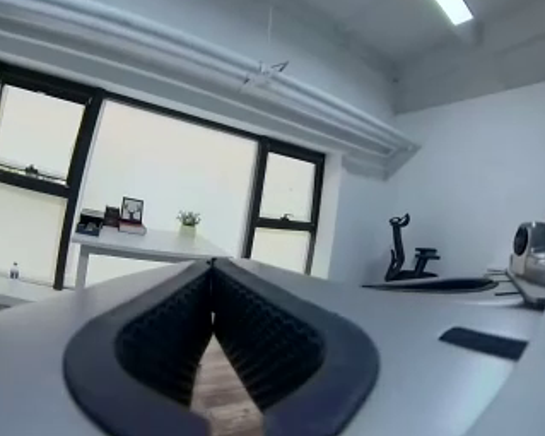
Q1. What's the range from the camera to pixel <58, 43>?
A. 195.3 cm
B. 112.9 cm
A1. B

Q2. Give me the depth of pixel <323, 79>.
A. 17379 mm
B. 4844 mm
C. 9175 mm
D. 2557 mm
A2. D

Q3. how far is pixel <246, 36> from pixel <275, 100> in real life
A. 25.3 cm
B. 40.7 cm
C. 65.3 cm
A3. C

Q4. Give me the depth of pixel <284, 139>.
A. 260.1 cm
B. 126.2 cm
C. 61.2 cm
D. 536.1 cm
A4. A

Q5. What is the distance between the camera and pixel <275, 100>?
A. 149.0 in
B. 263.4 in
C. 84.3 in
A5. C

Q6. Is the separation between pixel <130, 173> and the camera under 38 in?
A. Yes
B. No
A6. B

